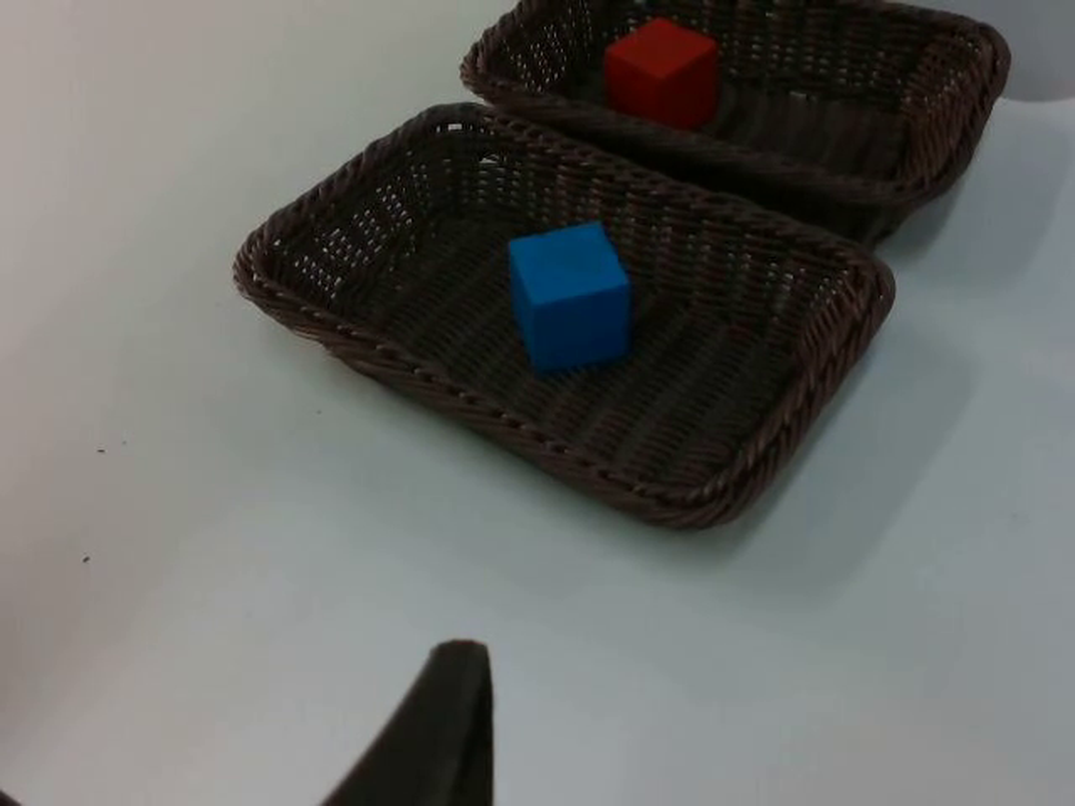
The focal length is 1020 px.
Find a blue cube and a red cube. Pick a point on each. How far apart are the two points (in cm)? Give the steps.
Blue cube: at (570, 298), depth ~ 48.6 cm
Red cube: at (664, 71), depth ~ 60.1 cm
Gap in the image plane ~ 15.8 cm
Depth gap = 60.1 - 48.6 = 11.5 cm
Distance = sqrt(gap in the image plane**2 + depth gap**2) = sqrt(15.8**2 + 11.5**2) = 19.5 cm
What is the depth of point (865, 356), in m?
0.538
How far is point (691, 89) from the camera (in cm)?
62.1
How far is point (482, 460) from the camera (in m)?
0.503
